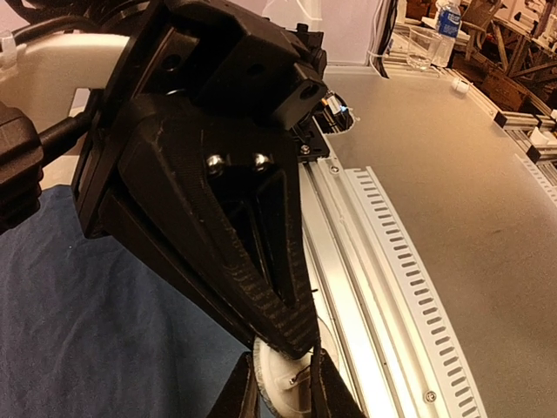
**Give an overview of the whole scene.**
A black mechanical gripper reaches down over a pale, round object near the bottom of the view. Dark blue cloth lies to the left, while a metal rail, a slotted strip and a broad greyish surface stretch away to the right. A clear plastic bottle and a clear cup stand in the background near the top.

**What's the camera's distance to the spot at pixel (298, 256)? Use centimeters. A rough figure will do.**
10 centimeters

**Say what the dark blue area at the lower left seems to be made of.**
It seems to be made of fabric, with soft creases in it.

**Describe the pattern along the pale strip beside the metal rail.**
It has a long row of evenly spaced short slots running along it.

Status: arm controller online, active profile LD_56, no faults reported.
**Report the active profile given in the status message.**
The active profile is LD_56.

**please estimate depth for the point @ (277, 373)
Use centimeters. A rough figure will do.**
8 centimeters

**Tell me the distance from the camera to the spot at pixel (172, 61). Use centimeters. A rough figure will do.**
8 centimeters

